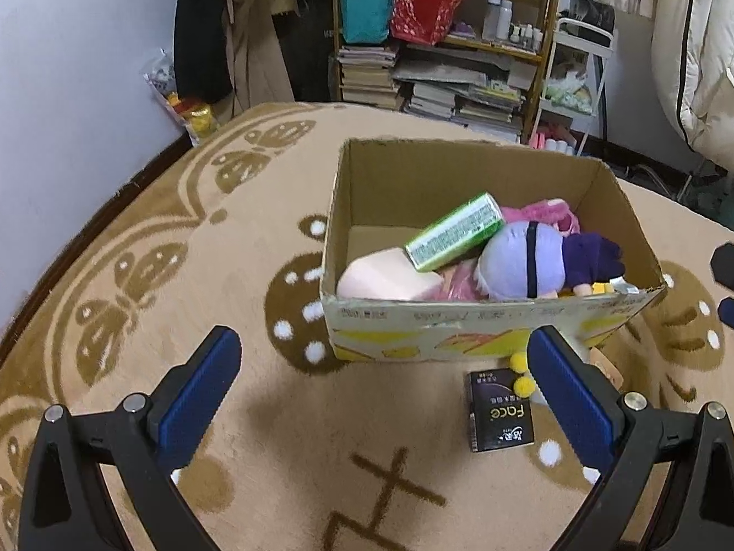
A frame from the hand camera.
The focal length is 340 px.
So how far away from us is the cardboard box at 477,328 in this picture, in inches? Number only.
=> 8.0
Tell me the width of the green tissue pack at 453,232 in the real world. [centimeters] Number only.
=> 3.1
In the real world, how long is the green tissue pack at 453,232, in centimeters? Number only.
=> 7.7
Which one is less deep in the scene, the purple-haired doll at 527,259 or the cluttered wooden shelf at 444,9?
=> purple-haired doll
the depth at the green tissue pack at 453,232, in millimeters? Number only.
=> 243
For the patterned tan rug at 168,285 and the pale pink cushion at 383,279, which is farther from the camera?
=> patterned tan rug
